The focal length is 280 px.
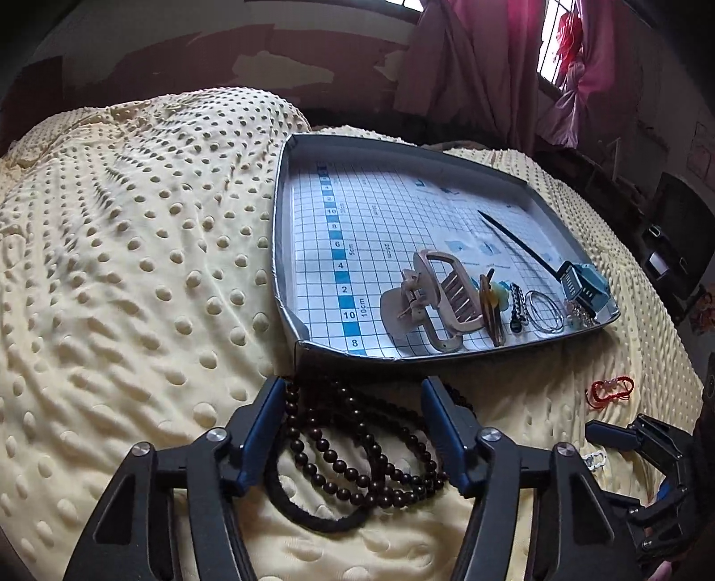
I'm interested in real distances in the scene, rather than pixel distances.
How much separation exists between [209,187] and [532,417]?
29.3cm

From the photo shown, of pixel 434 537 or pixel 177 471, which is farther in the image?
pixel 434 537

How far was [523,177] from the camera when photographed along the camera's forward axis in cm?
40.0

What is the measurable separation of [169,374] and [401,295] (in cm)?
13.4

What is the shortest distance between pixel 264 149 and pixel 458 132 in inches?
39.35

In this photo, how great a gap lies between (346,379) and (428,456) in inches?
2.25

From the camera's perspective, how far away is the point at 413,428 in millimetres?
131

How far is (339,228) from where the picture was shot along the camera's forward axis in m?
0.209

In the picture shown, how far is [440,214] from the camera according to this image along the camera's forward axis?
10.08 inches

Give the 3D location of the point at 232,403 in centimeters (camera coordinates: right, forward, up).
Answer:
(-5.3, 10.8, -4.1)

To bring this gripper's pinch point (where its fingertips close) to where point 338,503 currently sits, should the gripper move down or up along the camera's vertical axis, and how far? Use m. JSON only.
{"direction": "down", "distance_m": 0.042}

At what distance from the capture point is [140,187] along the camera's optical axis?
0.144 meters

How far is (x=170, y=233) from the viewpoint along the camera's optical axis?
5.58 inches

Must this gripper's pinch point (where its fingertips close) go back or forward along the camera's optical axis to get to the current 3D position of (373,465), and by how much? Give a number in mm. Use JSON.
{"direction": "back", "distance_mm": 23}

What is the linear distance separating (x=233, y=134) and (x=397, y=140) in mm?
280

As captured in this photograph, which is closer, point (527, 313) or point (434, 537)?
point (434, 537)

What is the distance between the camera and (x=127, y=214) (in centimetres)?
12.9

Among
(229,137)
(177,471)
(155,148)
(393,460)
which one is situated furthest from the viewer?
(229,137)

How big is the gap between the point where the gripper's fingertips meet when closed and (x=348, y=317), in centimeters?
5.0

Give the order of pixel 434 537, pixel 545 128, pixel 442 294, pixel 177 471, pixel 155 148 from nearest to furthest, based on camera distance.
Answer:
pixel 177 471, pixel 434 537, pixel 442 294, pixel 155 148, pixel 545 128

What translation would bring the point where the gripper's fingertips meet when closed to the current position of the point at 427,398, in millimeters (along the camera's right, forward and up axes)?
(29, -28, 1)

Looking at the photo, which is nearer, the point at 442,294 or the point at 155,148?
the point at 442,294

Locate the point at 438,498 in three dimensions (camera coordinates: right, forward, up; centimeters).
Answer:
(4.0, 10.3, -8.7)

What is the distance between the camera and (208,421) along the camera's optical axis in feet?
0.312

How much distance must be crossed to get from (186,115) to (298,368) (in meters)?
0.370

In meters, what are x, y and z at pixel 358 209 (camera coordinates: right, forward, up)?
(0.004, 0.227, 0.088)

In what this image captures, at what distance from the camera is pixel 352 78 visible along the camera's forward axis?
0.753 meters
